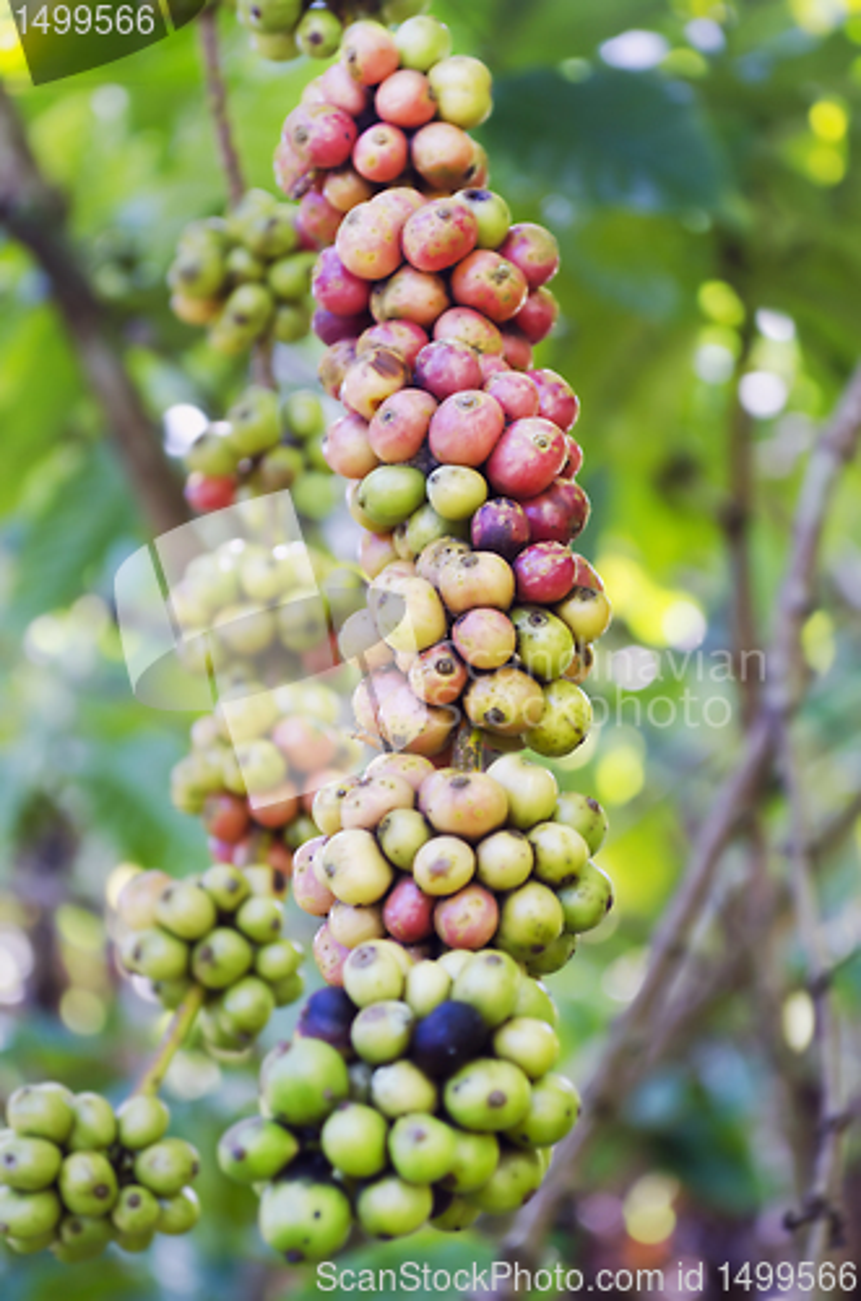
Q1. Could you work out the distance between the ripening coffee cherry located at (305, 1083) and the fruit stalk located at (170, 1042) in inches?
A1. 3.1 inches

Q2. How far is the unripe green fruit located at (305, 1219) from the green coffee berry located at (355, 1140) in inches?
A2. 0.5 inches

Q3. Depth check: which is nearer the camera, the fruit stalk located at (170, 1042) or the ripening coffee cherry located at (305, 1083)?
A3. the ripening coffee cherry

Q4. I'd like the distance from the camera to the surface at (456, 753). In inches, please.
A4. 11.3 inches

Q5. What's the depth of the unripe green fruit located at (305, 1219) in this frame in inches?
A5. 9.8 inches

